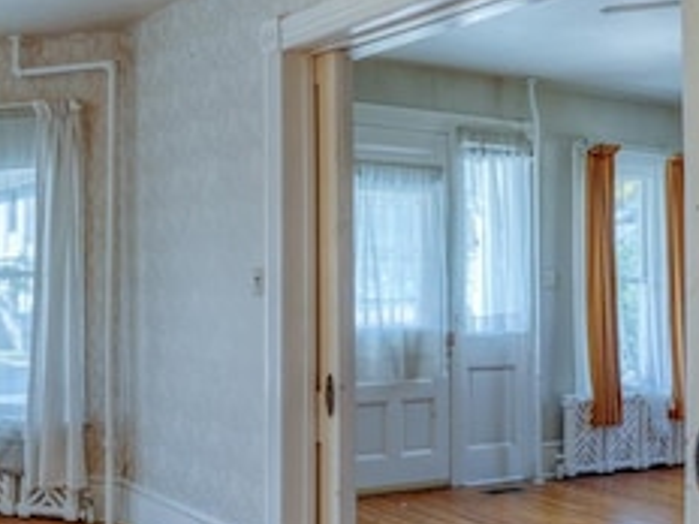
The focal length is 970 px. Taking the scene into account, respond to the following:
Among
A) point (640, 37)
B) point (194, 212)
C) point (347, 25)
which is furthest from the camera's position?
point (640, 37)

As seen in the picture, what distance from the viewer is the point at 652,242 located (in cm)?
784

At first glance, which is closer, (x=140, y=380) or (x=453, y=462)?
(x=140, y=380)

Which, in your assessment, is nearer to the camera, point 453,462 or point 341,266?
point 341,266

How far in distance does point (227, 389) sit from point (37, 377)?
1.35 m

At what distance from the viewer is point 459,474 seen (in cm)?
669

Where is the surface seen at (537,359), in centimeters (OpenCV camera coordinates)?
(122, 67, 705)

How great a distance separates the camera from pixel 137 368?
16.4 ft

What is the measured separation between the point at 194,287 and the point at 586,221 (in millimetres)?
3696

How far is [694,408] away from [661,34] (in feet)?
11.7

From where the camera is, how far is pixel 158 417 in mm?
4799

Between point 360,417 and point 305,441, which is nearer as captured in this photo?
point 305,441

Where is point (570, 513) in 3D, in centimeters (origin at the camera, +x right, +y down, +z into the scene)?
(123, 148, 606)

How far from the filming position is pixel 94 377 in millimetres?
5113

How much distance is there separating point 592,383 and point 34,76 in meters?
4.43

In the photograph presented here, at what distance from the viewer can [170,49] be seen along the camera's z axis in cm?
474

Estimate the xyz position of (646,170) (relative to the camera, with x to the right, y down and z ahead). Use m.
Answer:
(2.12, -0.68, 7.88)

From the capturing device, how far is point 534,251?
279 inches

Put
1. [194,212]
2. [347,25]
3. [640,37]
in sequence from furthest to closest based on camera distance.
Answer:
[640,37] → [194,212] → [347,25]

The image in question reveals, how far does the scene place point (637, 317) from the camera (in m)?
7.71

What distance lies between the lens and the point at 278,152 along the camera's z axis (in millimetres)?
3949

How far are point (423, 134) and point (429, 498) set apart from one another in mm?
2336

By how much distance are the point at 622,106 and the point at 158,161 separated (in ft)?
13.5
